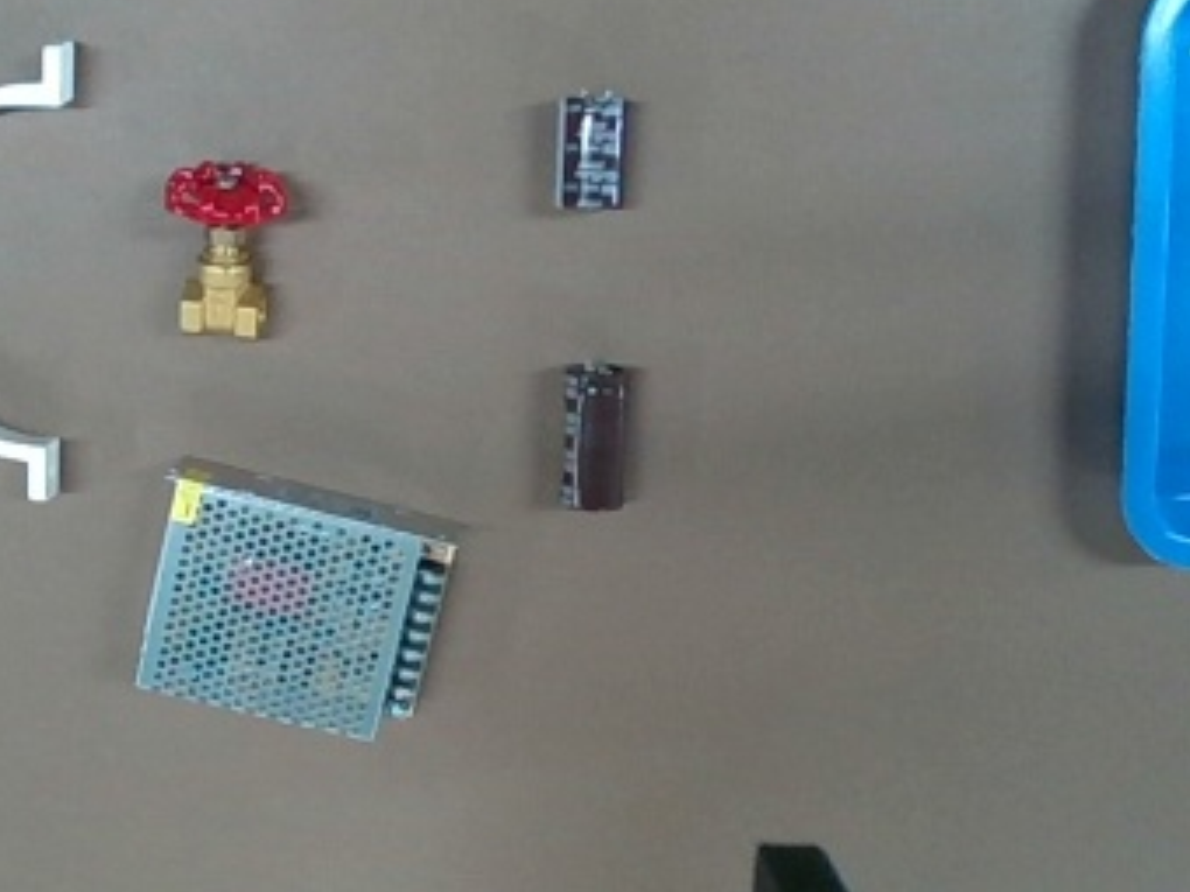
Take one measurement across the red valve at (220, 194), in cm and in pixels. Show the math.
Actual span ~ 4.9 cm
Edge pixels: (166, 194), (285, 194)
Apparent span = 285 - 166 = 119 px
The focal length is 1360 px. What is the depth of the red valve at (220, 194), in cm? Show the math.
Depth = focal length * actual span / apparent span = 1360 * 4.9 / 119 = 56.0 cm
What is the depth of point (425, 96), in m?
0.587
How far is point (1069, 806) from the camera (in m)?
0.647
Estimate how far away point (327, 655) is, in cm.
60.6
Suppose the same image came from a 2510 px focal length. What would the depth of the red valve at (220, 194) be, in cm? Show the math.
Depth = focal length * actual span / apparent span = 2510 * 4.9 / 119 = 103.4 cm
